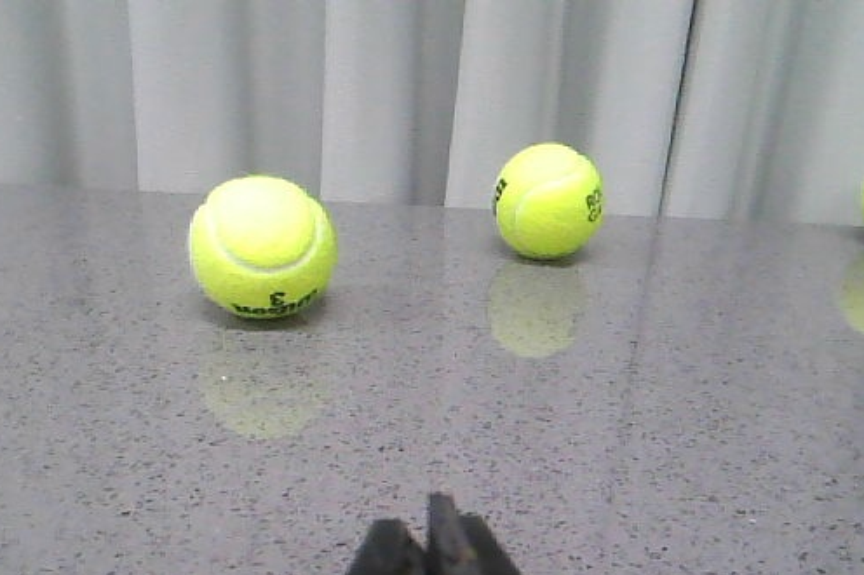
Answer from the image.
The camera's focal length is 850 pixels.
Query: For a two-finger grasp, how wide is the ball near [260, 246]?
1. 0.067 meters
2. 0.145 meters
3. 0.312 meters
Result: 1
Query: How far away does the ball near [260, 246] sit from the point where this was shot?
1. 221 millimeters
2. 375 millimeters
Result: 2
